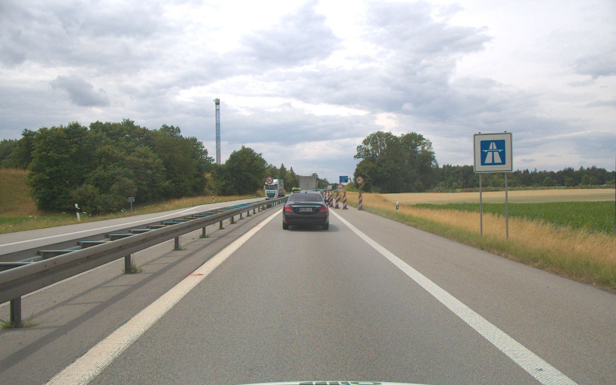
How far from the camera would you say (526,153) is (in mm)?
16215

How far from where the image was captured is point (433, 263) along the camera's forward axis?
35.4ft

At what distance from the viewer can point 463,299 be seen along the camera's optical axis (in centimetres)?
727

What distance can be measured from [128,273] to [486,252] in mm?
8386

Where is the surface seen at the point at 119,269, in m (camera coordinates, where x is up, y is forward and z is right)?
(-1.57, 10.65, -3.98)

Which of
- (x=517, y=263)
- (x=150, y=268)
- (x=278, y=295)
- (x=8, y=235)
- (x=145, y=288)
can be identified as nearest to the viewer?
(x=278, y=295)

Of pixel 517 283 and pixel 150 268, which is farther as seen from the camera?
pixel 150 268

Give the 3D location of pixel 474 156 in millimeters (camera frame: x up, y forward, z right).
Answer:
(1078, 17567, 5471)

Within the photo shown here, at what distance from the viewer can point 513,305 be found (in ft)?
22.5

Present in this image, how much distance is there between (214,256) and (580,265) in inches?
295

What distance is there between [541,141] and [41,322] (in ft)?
50.7

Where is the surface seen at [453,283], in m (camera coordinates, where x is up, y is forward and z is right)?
(-1.46, 8.46, 2.29)

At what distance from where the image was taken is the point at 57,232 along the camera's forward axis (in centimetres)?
2109

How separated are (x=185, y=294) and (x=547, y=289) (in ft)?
18.0

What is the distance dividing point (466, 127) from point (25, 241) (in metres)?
15.2

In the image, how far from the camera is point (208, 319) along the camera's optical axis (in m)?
6.11

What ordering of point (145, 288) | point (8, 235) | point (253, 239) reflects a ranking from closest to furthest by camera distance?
point (145, 288), point (253, 239), point (8, 235)

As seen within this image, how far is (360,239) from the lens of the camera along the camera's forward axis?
53.4 ft

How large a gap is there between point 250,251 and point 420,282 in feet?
17.6

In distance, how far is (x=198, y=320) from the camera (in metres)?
6.00

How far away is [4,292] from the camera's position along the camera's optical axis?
5.05 meters

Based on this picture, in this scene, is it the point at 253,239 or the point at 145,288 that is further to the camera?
the point at 253,239

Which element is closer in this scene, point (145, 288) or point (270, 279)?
point (145, 288)
